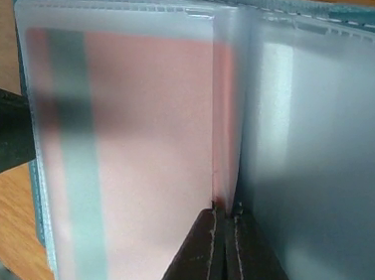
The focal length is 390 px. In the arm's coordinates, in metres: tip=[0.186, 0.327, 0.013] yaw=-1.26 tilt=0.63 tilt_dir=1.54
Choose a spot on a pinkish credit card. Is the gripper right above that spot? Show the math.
Pinkish credit card: at (224, 125)
Going straight down, the gripper lands at: (228, 227)
Offset right in the image ≈ 0.003 m
Offset up in the image ≈ 0.028 m
Image right, in the arm's axes = (cos(yaw), sin(yaw)) = (cos(-1.26), sin(-1.26)) = (0.306, -0.952)
Image up, in the arm's axes = (-sin(yaw), cos(yaw)) = (0.952, 0.306)
Move = offset right · image right + offset up · image up = 0.003 · (0.306, -0.952) + 0.028 · (0.952, 0.306) = (0.028, 0.006) m
Goal = tip + move = (0.186, 0.327) + (0.028, 0.006) = (0.214, 0.333) m
Distance to move = √(0.028² + 0.006²) = 0.029 m
Lined up (within 0.02 m)? 0.029 ≥ 0.02, so no
